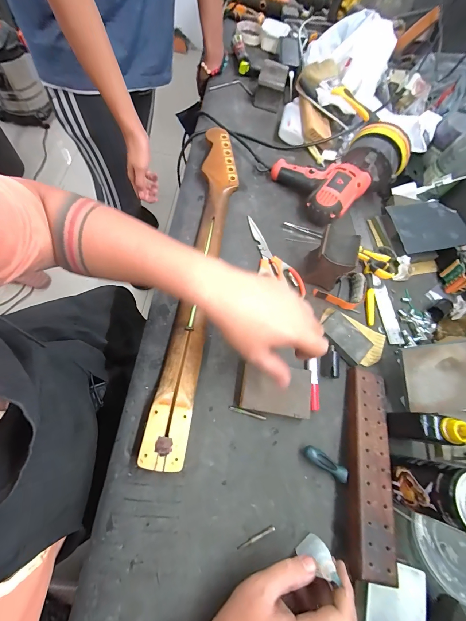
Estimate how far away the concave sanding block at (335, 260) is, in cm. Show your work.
Opposite edges: (348, 231), (312, 286)
True size ≈ 11.3 cm
Apparent size = √((348 - 312)² + (286 - 231)²) = 66 px
Focal length ≈ 260 px
Distance from the camera = focal length · true size / apparent size = 260 · 11.3 / 66 = 44.5 cm
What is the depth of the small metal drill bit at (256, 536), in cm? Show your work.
Opposite edges: (237, 549), (274, 526)
True size ≈ 5.6 cm
Apparent size = √((274 - 237)² + (549 - 526)²) = 44 px
Distance from the camera = focal length · true size / apparent size = 260 · 5.6 / 44 = 33.1 cm
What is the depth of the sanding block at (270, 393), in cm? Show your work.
Opposite edges: (241, 388), (310, 395)
True size ≈ 10.4 cm
Apparent size = √((310 - 241)² + (395 - 388)²) = 69 px
Distance from the camera = focal length · true size / apparent size = 260 · 10.4 / 69 = 39.2 cm
